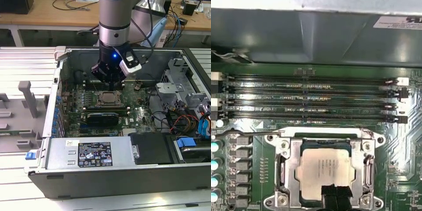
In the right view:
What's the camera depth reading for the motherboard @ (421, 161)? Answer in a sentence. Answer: The depth of the motherboard @ (421, 161) is 21.5 centimeters.
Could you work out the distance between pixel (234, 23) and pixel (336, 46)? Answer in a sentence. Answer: The distance of pixel (234, 23) from pixel (336, 46) is about 6.0 centimeters.
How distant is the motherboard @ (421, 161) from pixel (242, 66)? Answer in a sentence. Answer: Measured in 3D, the distance from pixel (242, 66) to the motherboard @ (421, 161) is 17.6 centimeters.
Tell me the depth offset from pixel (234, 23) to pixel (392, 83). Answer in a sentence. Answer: Behind pixel (234, 23), at a greater camera distance, sits pixel (392, 83), by 7.7 centimeters.
